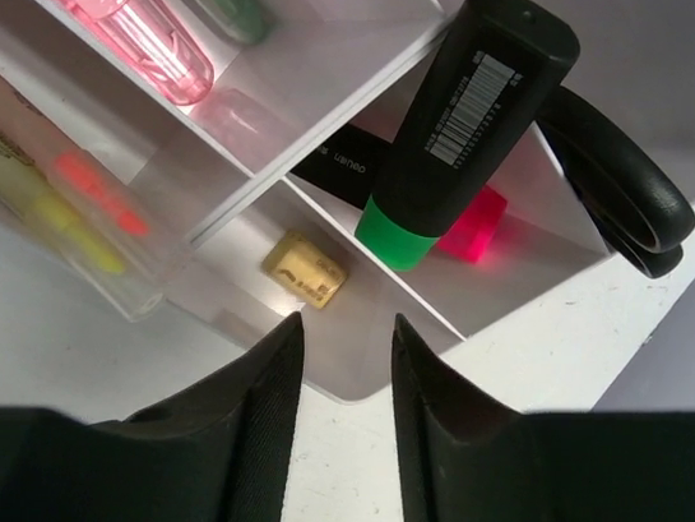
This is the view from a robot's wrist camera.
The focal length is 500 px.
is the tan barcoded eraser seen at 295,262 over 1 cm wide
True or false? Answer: true
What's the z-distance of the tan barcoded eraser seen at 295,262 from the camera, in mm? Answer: 217 mm
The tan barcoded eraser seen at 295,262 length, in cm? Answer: 3.3 cm
